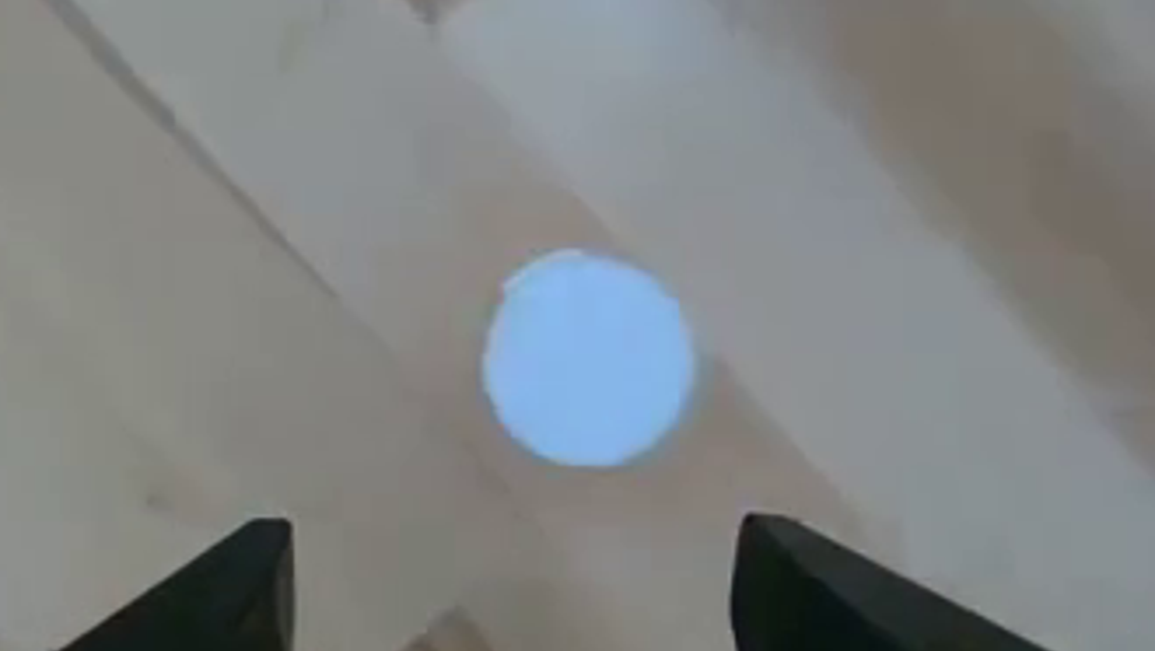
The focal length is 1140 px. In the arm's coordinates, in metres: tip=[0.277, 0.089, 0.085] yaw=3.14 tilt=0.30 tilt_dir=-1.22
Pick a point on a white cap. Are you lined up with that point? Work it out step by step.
White cap: pixel (589, 344)
Where the gripper would land: (532, 437)
Gap right in the picture: about 0.007 m
Gap up in the picture: about 0.020 m
Picture right, in the arm's axes = (cos(yaw), sin(yaw)) = (cos(3.14), sin(3.14)) = (-1.000, 0.002)
Picture up, in the arm's axes = (-sin(yaw), cos(yaw)) = (-0.002, -1.000)
Move = gap right * picture right + gap up * picture up = 0.007 * (-1.000, 0.002) + 0.020 * (-0.002, -1.000) = (-0.007, -0.020) m
Target = tip + move = (0.277, 0.089) + (-0.007, -0.020) = (0.270, 0.069) m
Distance to move = sqrt((-0.007)^2 + (-0.020)^2) = 0.021 m
Lined up (within 0.02 m)? 0.021 >= 0.02, so no
